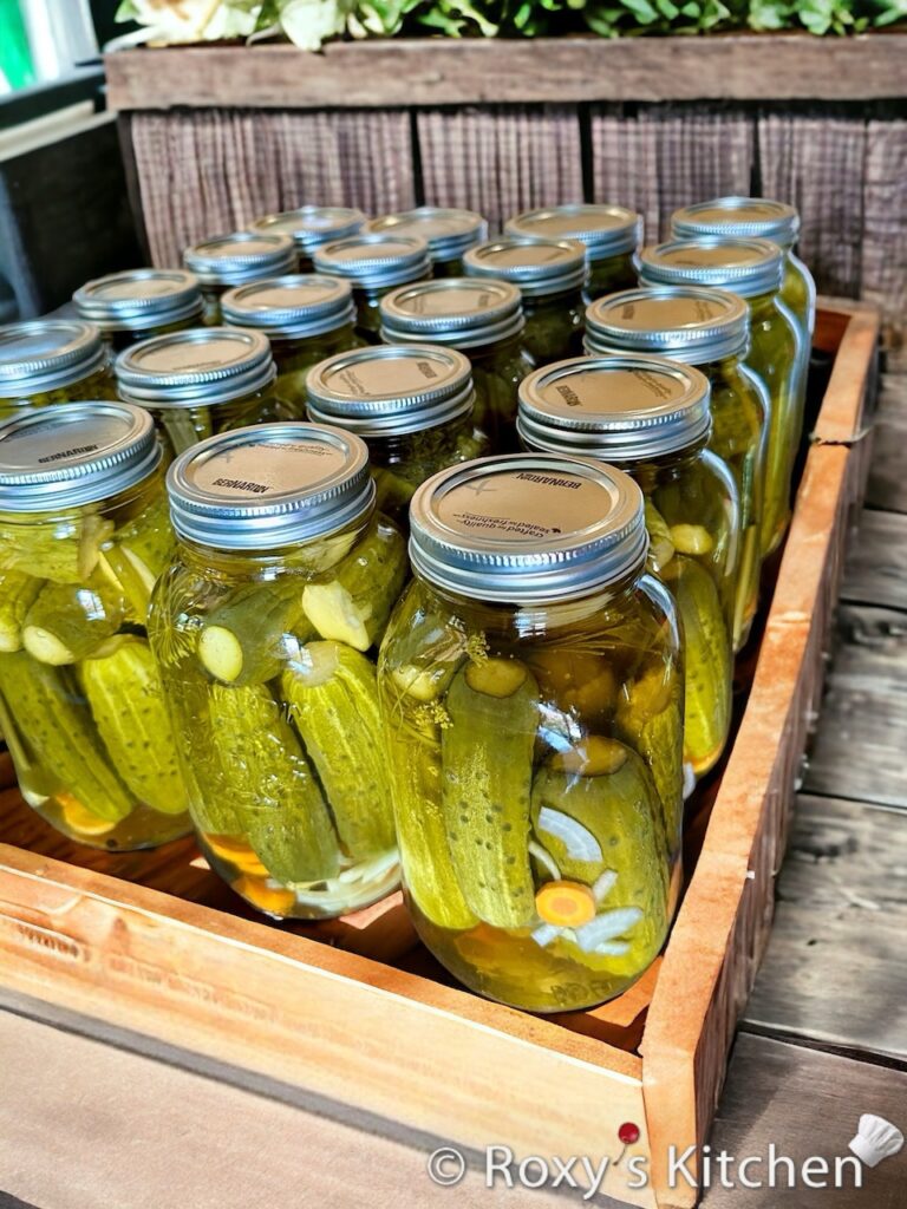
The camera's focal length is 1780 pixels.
Q: Who is nearer to the camera, the glass mason jar at (534, 729) or the wooden slat at (263, 168)?
A: the glass mason jar
Q: Range to the pickled cucumber at (490, 789)? A rough figure will do.
A: 0.57 meters
Q: How distant is the silver metal jar lid at (526, 529) from the pickled cucumber at (490, 789)? A rough figure will do.
A: 0.08 meters
Q: Tell me the actual length of the silver metal jar lid at (526, 529). A rough figure will do.
A: 0.07 meters
Q: Measure the glass mason jar at (534, 729) for me, longest side. A rough figure will do.
A: 0.18 meters
Q: Width of the pickled cucumber at (490, 789) please. A rough figure will do.
A: 0.03 meters
